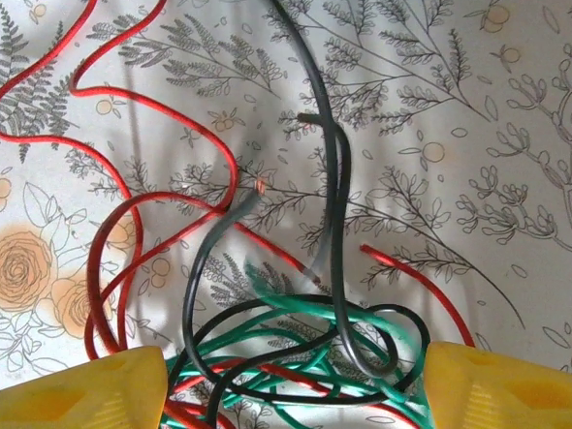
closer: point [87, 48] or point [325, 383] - point [325, 383]
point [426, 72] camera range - 167 mm
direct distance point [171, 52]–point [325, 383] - 171 mm
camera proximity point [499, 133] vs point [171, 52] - point [499, 133]
